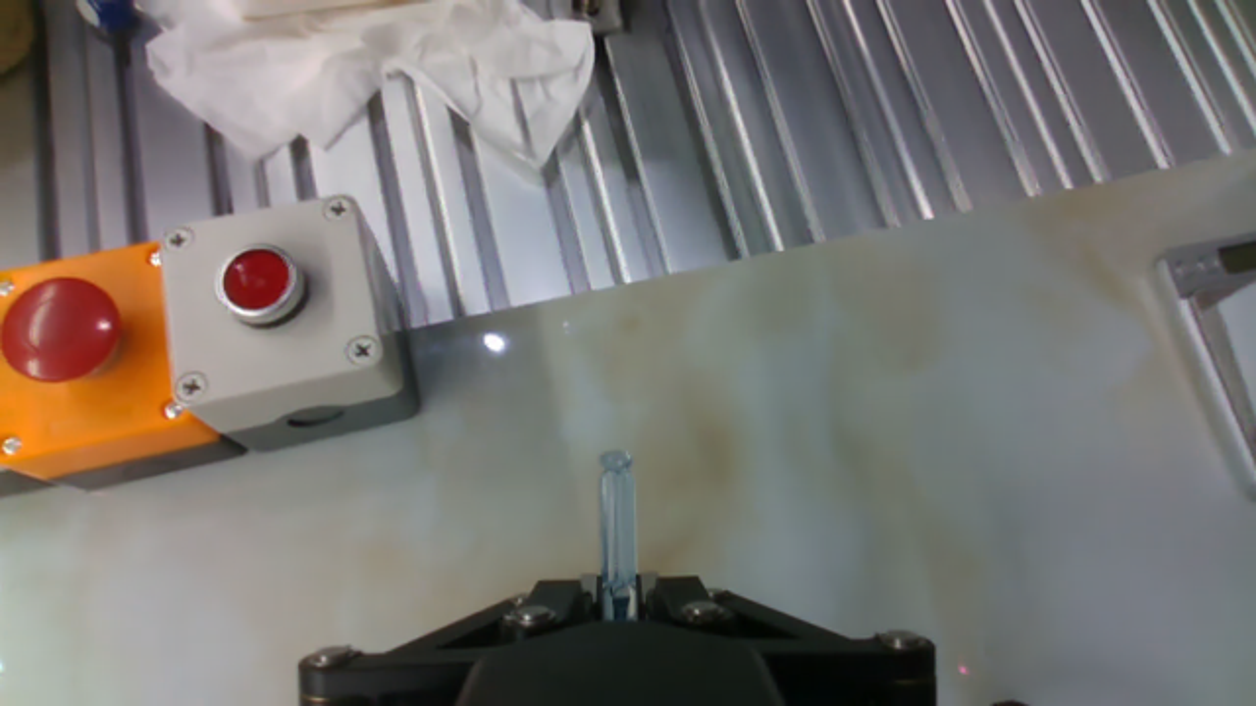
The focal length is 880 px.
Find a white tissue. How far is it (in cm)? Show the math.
Location: (277, 77)
Opposite edges: (159, 82), (587, 82)
Size in the image = 587 − 159 = 428 px
Actual size ≈ 21.4 cm
Depth = focal length × actual size ÷ size in the image = 880 × 21.4 ÷ 428 = 44.0 cm
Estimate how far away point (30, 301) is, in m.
0.32
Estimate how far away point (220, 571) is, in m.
0.38
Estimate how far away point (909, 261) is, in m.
0.45
